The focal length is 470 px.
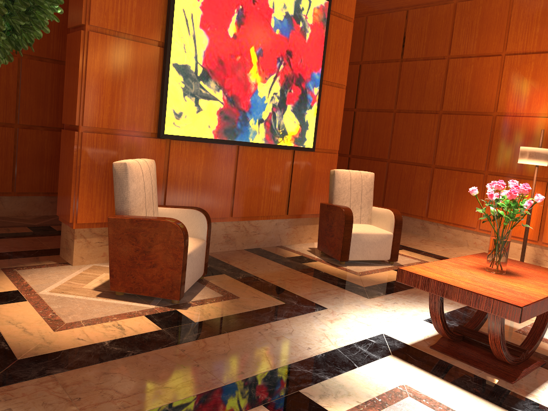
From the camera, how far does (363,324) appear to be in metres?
3.35

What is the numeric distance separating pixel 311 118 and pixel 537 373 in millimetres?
3413

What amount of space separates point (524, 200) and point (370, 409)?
1.55 m

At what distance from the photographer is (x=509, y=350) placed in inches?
114

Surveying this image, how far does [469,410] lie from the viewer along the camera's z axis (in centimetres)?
234

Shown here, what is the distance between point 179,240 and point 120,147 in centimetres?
125

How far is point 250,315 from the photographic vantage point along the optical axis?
329cm

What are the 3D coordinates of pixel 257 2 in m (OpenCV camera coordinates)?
(-0.17, -1.82, 4.70)

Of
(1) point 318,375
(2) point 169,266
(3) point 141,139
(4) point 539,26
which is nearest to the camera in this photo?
(1) point 318,375

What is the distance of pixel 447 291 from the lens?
2.62 m

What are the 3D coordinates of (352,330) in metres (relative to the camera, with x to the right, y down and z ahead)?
(0.53, 0.97, 3.20)

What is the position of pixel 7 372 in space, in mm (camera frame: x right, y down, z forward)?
(-1268, 882, 2253)

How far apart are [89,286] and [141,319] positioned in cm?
74

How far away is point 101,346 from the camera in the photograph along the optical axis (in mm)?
2609

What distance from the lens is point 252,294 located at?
3739 mm

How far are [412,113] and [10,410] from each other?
6619 millimetres

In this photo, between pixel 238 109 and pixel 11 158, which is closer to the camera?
pixel 238 109

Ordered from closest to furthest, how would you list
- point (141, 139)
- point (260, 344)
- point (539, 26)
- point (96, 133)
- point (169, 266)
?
1. point (260, 344)
2. point (169, 266)
3. point (96, 133)
4. point (141, 139)
5. point (539, 26)

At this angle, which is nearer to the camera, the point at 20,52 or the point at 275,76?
the point at 20,52

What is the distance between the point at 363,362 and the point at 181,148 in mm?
2590

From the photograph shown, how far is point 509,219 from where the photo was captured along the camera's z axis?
2.83 metres

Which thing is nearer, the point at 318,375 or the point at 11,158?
the point at 318,375

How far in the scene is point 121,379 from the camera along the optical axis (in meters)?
2.30
